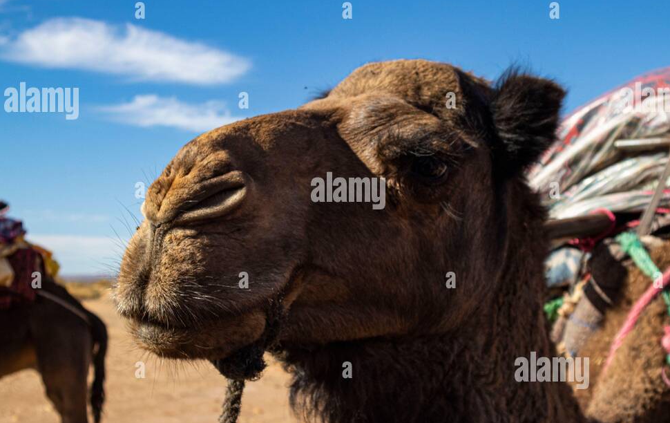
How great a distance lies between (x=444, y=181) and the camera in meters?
2.50

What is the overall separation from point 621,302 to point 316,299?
2.38m

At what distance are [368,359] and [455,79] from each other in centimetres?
122

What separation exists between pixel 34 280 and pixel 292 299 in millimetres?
6913

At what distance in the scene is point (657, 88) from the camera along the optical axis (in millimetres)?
4734

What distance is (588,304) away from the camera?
397cm

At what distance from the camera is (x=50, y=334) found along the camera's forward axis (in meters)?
8.21

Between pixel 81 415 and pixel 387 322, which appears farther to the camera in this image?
pixel 81 415

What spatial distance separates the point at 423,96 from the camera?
2.78 metres

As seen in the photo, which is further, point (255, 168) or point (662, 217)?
point (662, 217)

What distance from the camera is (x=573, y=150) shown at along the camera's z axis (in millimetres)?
5038

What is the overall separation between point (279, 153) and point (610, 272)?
255 cm

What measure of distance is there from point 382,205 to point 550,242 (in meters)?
1.14

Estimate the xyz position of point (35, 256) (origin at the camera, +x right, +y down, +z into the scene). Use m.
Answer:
(-3.68, 0.56, 8.39)

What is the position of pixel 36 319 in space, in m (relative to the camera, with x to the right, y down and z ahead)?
(-3.61, 1.31, 8.25)

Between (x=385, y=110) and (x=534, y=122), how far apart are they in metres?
0.71

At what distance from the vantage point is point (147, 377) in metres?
13.5

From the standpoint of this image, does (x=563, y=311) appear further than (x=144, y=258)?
Yes

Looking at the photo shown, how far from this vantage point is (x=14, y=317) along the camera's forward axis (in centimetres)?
822

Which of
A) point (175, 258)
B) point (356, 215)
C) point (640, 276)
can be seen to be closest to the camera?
point (175, 258)

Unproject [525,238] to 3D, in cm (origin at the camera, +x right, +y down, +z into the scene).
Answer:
(83, 12, 294)

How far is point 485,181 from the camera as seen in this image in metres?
2.76

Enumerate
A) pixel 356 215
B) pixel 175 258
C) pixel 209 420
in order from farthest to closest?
1. pixel 209 420
2. pixel 356 215
3. pixel 175 258
